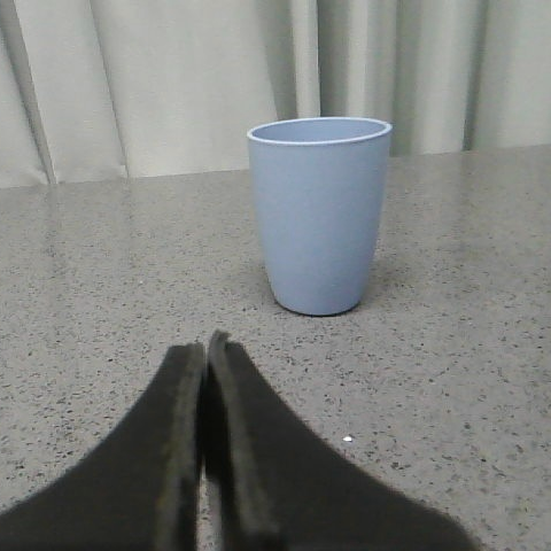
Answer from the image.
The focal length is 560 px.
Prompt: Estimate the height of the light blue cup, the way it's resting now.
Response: 0.105 metres

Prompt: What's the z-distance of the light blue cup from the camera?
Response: 0.287 metres

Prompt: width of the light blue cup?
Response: 0.067 metres

